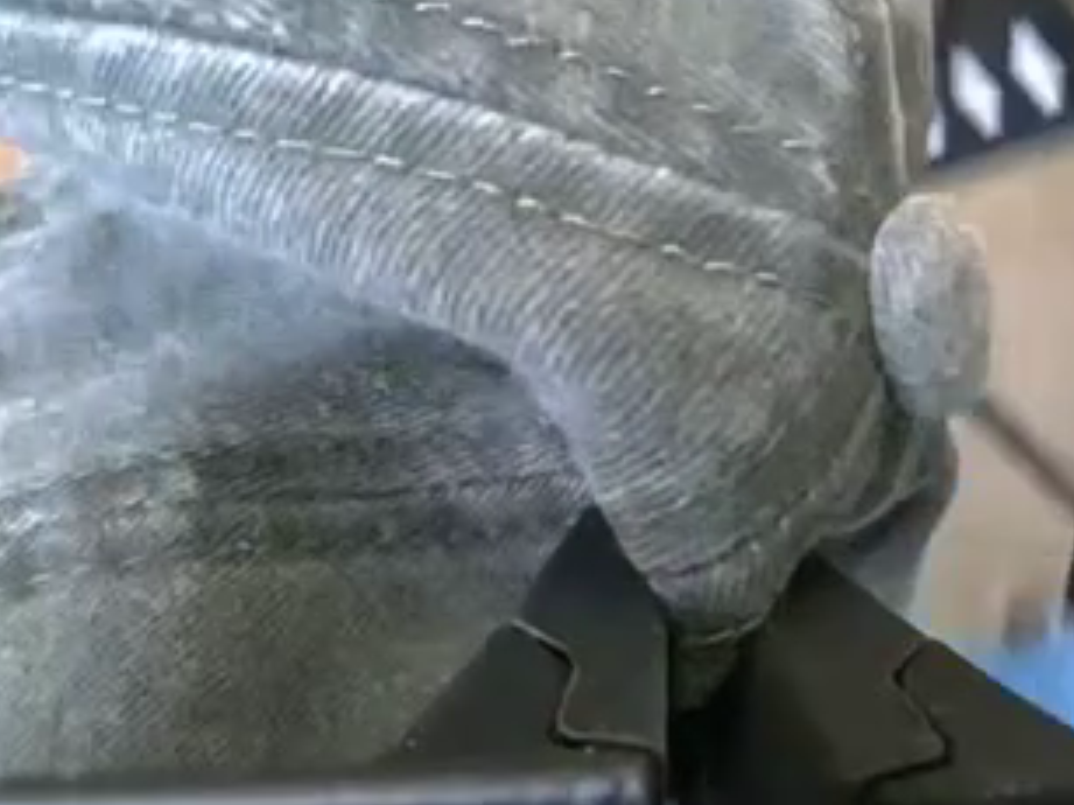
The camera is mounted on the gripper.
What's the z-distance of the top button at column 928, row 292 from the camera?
Somewhere near 0.094 m.
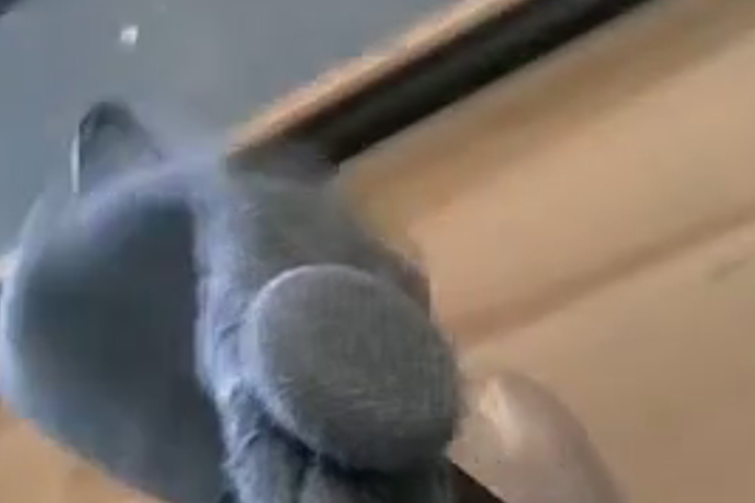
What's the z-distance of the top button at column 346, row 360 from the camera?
Somewhere near 0.073 m.
